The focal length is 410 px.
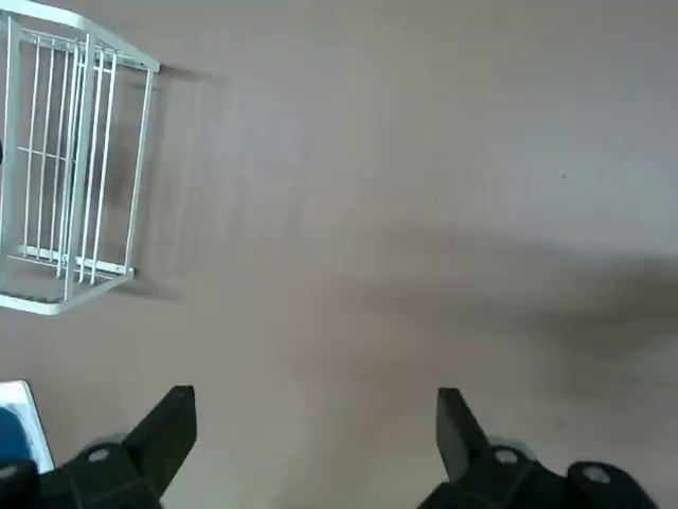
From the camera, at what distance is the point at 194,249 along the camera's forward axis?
61.9 centimetres

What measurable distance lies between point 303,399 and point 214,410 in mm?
148

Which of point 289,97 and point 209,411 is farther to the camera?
point 209,411

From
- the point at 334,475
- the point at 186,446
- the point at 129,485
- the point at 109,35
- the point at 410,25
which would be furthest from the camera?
the point at 334,475

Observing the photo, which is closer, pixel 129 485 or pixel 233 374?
pixel 129 485

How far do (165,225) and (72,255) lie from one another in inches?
6.28

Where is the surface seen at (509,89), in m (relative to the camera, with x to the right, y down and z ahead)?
(0.234, -0.238, 0.568)

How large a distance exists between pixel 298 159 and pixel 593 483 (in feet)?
1.81

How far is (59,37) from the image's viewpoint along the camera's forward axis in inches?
20.89

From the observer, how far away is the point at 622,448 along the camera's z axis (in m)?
0.67

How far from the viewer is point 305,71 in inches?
22.38

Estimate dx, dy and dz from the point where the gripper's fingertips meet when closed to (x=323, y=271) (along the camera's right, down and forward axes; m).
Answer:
(-0.018, -0.033, 0.465)

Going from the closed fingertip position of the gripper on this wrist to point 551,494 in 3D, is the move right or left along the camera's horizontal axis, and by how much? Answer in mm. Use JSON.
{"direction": "right", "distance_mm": 55}

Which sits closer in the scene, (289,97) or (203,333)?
(289,97)

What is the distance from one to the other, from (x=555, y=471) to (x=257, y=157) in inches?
27.35

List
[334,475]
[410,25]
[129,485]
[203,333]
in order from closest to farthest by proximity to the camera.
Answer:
[129,485] → [410,25] → [203,333] → [334,475]

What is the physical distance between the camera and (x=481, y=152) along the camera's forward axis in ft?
1.92

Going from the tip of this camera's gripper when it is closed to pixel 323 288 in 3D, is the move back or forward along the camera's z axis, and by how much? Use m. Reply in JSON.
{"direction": "forward", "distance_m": 0.470}

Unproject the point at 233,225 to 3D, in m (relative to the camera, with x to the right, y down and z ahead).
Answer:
(-0.159, -0.052, 0.611)

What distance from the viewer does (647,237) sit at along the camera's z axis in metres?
0.60

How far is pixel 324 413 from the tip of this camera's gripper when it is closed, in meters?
0.55

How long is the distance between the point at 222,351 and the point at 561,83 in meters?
0.63

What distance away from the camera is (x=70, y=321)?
644 millimetres

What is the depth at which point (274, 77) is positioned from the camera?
1.872ft

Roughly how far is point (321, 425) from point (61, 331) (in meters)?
0.44

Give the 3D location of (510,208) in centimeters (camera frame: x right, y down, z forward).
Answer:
(24.7, -7.6, 59.9)

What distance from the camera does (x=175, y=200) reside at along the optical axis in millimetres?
606
